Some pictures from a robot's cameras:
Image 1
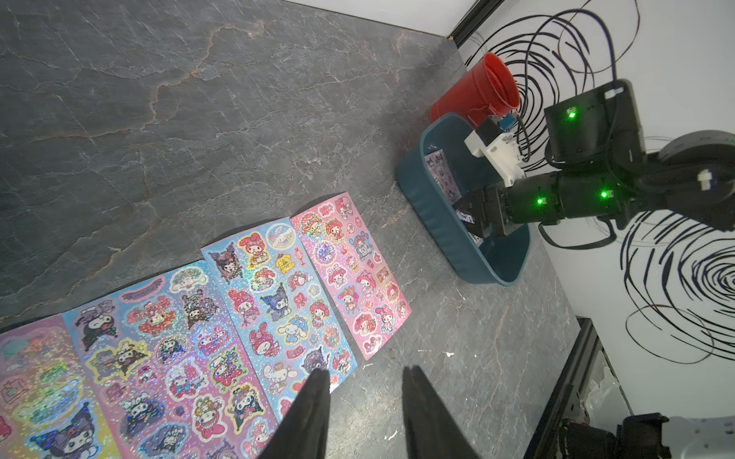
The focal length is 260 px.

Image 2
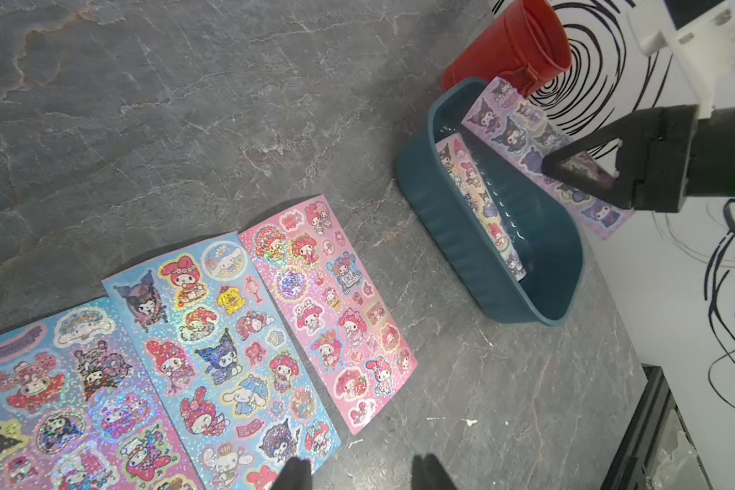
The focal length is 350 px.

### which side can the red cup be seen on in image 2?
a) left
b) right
b)

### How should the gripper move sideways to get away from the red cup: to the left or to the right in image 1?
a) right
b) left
b)

